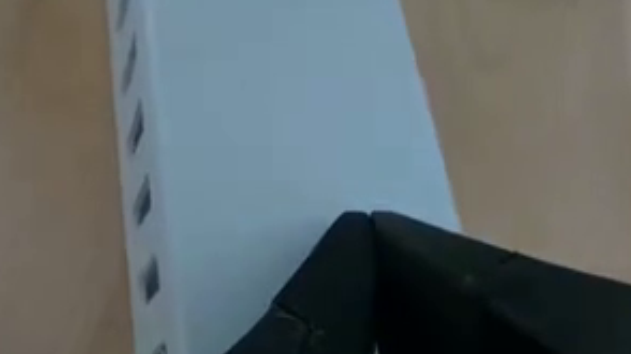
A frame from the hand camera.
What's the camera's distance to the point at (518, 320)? 6.0 centimetres
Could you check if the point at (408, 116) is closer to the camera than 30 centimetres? yep
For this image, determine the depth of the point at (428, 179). 11.6 centimetres
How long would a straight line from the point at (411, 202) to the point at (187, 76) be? 4.1 centimetres
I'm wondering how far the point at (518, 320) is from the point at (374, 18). 7.3 centimetres
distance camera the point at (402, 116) 11.7 centimetres
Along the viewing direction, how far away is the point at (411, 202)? 11.3 centimetres
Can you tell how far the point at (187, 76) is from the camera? 10.7 centimetres
